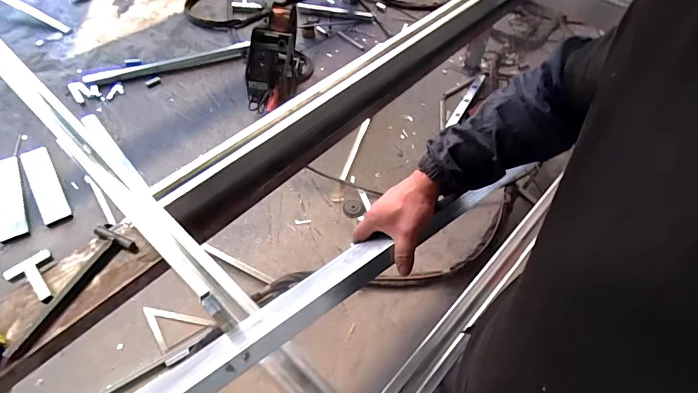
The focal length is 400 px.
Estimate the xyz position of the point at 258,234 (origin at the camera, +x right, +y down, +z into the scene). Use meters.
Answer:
(-0.375, 0.158, 1.667)

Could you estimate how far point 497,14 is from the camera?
1470 millimetres

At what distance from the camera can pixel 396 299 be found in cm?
147.2

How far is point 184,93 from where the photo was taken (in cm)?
215.0

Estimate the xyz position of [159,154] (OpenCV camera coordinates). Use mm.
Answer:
(-869, -189, 1853)

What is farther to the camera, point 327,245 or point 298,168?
point 327,245

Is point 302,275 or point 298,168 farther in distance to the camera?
point 302,275

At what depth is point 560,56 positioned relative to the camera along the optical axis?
0.474 m

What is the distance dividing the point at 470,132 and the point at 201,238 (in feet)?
2.060

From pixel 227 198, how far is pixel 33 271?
0.401 m

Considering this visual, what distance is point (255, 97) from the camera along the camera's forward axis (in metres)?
1.962

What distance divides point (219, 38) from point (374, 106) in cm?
180.3

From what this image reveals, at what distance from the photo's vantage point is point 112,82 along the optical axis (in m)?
2.145

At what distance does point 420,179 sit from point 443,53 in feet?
2.943

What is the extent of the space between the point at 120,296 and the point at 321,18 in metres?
2.227

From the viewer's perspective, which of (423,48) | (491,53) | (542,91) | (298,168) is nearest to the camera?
(542,91)

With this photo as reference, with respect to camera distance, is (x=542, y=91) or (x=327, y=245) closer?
(x=542, y=91)

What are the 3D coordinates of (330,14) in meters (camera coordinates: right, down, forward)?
(-0.121, -1.184, 2.655)

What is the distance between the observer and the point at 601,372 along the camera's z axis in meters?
0.261

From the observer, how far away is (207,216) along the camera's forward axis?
2.972 feet

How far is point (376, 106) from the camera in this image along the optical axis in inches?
46.77

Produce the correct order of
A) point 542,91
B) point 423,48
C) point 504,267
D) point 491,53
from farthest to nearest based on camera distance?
point 491,53 → point 423,48 → point 504,267 → point 542,91

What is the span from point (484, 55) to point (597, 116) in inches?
85.48
